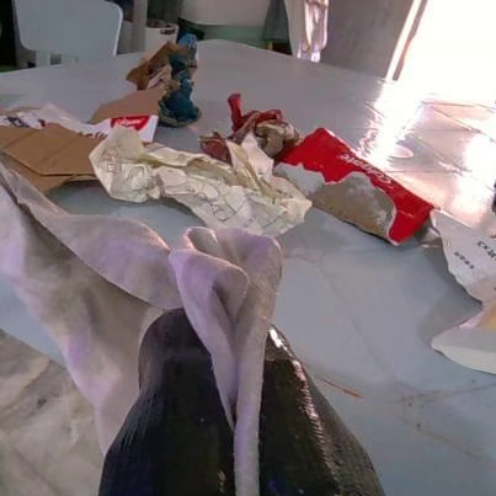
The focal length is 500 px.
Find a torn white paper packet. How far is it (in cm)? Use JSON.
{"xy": [239, 196], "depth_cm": 27.2}
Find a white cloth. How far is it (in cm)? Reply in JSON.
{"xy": [94, 292], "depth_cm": 13.2}
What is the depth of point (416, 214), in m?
0.329
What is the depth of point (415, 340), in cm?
24.6
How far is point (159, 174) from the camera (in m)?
0.295
